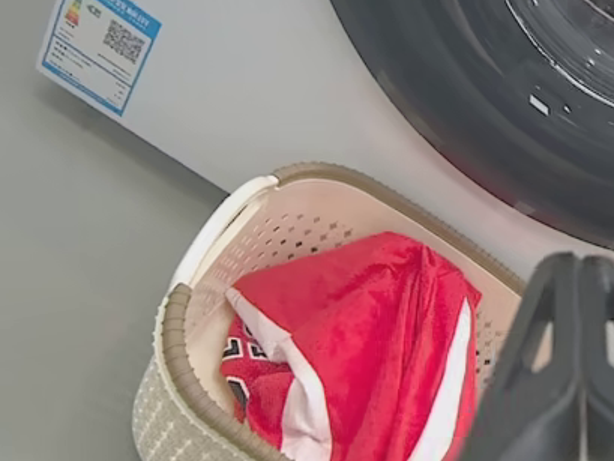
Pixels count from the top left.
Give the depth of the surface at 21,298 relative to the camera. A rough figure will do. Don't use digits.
Fifty-two centimetres.
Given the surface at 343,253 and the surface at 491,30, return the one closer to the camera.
The surface at 491,30.
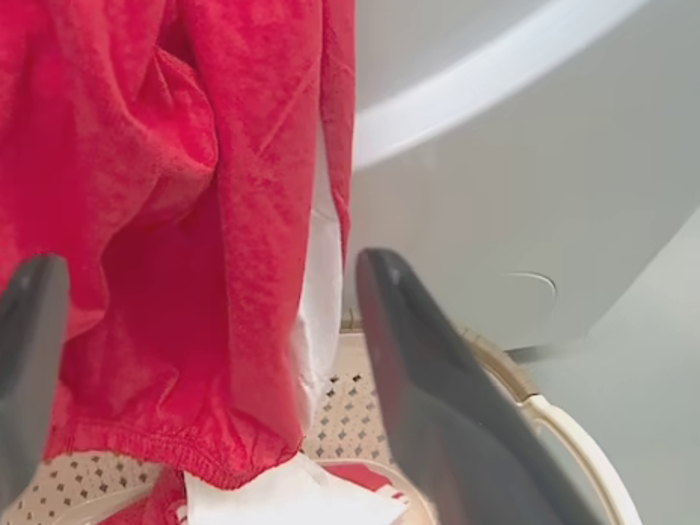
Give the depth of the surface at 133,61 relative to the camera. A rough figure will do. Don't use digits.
Seventeen centimetres.
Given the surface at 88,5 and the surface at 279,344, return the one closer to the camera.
The surface at 88,5.
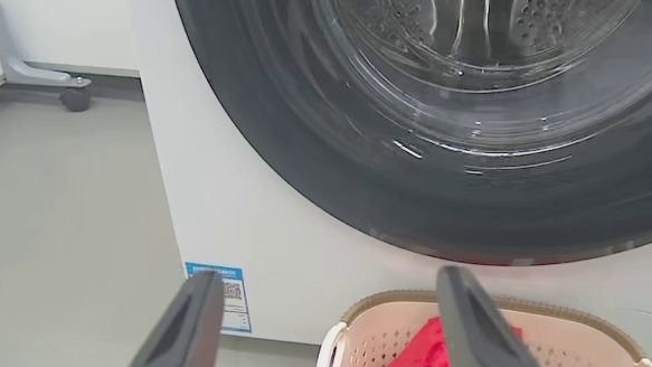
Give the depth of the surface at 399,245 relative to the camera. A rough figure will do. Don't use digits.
Fifty-two centimetres.
